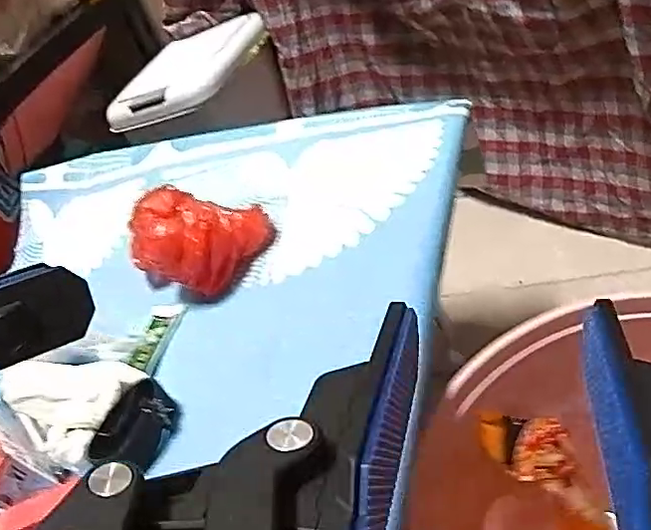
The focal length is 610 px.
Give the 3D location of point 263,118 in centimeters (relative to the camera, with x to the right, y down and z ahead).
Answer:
(-9.5, -20.7, 87.1)

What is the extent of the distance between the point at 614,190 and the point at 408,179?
370mm

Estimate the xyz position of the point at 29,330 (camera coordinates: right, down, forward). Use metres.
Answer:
(-0.073, 0.018, 0.137)

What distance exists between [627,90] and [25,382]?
24.57 inches

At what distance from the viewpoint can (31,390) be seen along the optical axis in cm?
36.6

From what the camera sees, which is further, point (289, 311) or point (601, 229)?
point (601, 229)

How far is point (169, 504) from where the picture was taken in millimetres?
83

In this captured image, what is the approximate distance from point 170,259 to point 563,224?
569 mm

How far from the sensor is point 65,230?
60.7 cm

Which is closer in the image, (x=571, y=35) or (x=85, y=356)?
(x=85, y=356)

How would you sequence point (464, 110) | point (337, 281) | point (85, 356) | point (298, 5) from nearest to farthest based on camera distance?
1. point (337, 281)
2. point (85, 356)
3. point (464, 110)
4. point (298, 5)

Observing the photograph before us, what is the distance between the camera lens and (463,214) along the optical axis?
893mm

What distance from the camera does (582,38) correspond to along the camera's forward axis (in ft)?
1.831

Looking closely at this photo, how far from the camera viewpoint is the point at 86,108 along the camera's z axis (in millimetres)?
944

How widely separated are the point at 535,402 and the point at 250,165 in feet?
1.024

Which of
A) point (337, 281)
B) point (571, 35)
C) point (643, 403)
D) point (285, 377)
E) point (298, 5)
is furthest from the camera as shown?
point (298, 5)

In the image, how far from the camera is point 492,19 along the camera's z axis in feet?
2.043

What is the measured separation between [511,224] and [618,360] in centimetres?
77.4

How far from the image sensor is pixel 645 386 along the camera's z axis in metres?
0.087

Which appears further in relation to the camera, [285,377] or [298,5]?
[298,5]

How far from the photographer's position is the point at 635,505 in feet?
0.232

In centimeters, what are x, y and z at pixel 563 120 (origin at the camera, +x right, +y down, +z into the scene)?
(28.5, -17.4, 68.3)

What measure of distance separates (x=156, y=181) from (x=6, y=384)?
0.895 ft
